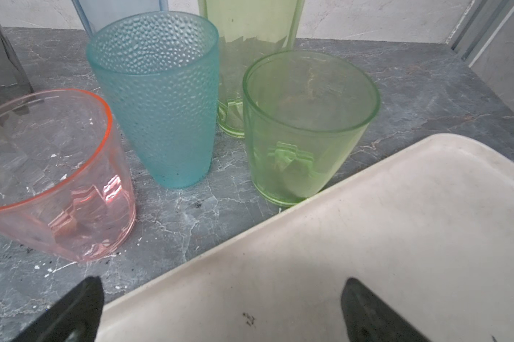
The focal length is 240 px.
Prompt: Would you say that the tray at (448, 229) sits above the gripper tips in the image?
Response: Yes.

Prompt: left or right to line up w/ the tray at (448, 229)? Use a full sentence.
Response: Horizontally, the tray at (448, 229) is offset from the gripper to the right.

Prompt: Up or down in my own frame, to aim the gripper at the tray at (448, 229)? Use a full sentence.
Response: For pointing at the tray at (448, 229), the required vertical shift in gripper coordinates is down.

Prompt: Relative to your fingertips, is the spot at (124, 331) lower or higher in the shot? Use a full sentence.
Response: The spot at (124, 331) is lower in the shot.

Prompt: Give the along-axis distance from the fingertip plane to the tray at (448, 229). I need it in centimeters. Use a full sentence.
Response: The remaining forward travel before the fingers are even with the tray at (448, 229) is 7.8 cm.

